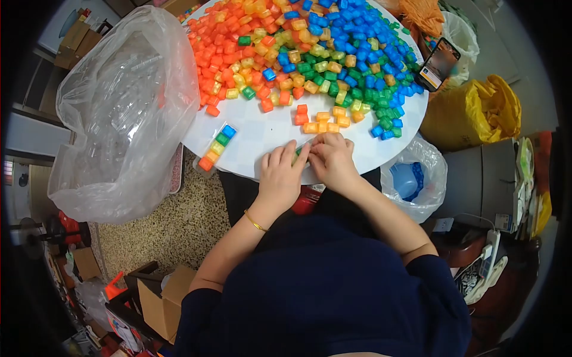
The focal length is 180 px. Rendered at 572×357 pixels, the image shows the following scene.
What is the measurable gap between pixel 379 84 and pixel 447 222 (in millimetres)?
839

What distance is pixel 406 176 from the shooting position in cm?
70.8

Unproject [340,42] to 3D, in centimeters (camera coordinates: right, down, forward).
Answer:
(11.3, -26.9, 28.8)

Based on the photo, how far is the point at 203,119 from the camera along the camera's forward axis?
37.7 centimetres

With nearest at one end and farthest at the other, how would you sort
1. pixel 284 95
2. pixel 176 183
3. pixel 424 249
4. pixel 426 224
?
pixel 424 249 → pixel 284 95 → pixel 176 183 → pixel 426 224

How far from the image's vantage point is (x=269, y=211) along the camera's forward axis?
1.019ft

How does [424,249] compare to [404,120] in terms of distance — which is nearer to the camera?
[424,249]

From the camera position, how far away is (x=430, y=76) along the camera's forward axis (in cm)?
31.8

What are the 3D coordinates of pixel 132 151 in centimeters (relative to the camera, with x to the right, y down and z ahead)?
(-37.2, -5.6, 32.6)

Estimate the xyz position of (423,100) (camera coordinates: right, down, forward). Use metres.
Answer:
(0.393, -0.211, 0.378)

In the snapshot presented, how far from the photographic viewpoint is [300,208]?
0.559 meters

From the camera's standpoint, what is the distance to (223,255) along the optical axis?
0.917ft

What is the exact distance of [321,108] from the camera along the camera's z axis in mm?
377

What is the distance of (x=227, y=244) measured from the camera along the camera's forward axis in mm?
292

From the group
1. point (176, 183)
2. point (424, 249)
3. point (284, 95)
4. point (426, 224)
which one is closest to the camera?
point (424, 249)

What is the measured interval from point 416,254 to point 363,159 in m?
0.230

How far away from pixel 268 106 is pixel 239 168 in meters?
0.144

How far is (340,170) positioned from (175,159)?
1.493 ft

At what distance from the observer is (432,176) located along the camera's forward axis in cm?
56.6

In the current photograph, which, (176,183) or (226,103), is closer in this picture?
(226,103)

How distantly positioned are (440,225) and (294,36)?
1.072 meters

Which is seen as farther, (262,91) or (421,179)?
(421,179)

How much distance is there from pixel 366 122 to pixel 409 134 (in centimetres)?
12.5
